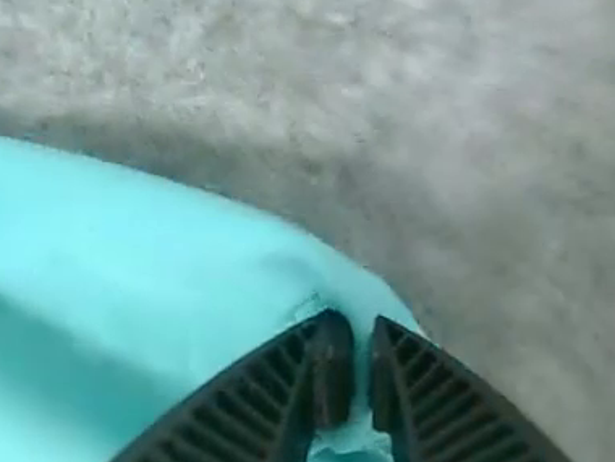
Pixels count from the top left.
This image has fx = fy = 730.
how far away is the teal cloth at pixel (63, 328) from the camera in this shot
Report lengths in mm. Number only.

143

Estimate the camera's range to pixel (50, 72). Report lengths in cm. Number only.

15

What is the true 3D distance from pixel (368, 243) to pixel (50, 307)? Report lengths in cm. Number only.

6

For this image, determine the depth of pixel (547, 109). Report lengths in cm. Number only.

16

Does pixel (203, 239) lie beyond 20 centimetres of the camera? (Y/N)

N

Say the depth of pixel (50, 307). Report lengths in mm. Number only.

143

